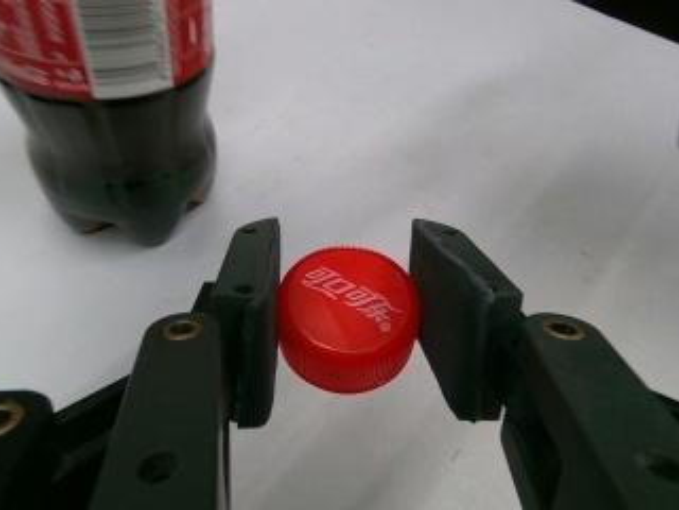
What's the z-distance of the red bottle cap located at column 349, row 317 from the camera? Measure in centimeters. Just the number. 8.7
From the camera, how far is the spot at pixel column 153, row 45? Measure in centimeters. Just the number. 10.9
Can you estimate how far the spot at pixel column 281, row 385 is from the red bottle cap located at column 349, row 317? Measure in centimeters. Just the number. 6.7
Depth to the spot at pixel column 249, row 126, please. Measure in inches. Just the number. 8.6
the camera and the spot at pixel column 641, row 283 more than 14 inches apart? no
